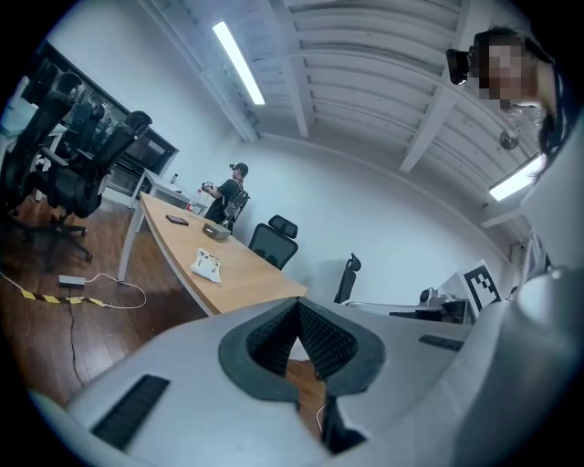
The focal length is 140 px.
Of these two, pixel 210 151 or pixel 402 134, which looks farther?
pixel 210 151

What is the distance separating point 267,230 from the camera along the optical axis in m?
1.534

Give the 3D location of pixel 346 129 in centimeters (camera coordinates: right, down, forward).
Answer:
(86.1, -169.5, 192.2)

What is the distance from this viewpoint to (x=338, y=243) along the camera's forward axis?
182.4 cm

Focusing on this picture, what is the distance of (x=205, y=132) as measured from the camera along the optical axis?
2167mm

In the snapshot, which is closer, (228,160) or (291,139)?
(291,139)

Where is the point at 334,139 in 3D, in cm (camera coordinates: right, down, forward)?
(67.1, -156.1, 203.2)

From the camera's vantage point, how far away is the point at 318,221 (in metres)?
1.943

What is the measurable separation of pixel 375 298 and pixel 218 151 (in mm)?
4098

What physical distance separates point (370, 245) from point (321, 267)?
2.406 ft

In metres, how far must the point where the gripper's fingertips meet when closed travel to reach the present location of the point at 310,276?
1.799

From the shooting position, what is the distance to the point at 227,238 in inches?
43.21

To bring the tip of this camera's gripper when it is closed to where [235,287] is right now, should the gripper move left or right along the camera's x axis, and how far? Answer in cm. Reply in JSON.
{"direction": "left", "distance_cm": 23.1}

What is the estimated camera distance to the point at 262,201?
2.213 meters

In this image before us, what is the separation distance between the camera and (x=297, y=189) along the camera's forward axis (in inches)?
83.21

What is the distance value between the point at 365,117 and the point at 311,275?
2.396 metres

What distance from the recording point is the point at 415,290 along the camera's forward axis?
1.458 meters

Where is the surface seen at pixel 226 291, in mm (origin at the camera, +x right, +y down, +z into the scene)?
(-232, 206, 422)

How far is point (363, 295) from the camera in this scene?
5.288ft

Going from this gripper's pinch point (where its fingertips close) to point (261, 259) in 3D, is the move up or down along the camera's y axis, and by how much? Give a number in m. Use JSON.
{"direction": "down", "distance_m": 0.184}

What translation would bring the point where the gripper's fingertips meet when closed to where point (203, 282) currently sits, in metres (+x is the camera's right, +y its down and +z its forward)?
(-0.303, 0.111, 0.272)

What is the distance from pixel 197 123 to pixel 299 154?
211.6 centimetres

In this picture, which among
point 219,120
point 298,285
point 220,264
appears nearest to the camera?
point 220,264

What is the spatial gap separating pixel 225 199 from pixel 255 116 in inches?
95.30

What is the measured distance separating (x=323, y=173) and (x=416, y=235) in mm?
1679

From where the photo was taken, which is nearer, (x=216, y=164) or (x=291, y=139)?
(x=291, y=139)

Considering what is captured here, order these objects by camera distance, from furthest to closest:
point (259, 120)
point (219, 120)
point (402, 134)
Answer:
point (259, 120), point (219, 120), point (402, 134)
